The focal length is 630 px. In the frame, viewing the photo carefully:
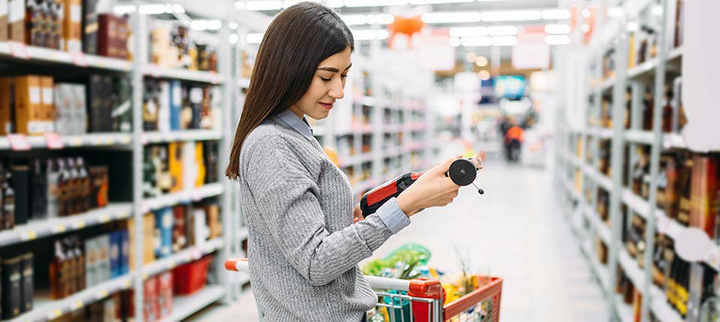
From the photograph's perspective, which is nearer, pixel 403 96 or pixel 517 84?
pixel 403 96

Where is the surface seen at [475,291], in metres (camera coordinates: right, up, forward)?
(0.31, -0.35, 1.67)

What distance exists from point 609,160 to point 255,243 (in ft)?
15.2

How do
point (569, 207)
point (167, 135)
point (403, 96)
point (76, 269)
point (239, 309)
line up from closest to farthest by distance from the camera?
point (76, 269), point (167, 135), point (239, 309), point (569, 207), point (403, 96)

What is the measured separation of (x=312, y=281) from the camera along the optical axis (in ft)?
4.20

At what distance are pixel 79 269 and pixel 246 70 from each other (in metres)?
2.13

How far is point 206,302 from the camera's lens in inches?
165

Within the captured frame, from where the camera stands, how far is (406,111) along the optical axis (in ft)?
40.1

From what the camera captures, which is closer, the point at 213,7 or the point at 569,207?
the point at 213,7

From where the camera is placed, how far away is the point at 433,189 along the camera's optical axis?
130 centimetres

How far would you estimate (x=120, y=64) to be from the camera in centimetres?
328

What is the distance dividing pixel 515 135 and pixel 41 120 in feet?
59.7

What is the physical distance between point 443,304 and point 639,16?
3117 mm

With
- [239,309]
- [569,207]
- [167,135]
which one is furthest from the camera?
[569,207]

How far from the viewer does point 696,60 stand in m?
1.89

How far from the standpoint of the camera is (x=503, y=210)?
9.38 metres

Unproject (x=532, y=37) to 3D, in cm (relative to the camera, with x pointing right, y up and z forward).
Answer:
(422, 304, 1552)

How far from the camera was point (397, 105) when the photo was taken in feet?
36.4

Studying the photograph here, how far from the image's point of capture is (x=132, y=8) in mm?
3426

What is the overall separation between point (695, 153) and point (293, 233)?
2.19 m

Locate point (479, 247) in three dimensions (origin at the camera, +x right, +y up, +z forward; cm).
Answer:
(126, -91, 668)

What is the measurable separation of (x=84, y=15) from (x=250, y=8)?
1175 centimetres

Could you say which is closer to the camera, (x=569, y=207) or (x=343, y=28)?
(x=343, y=28)
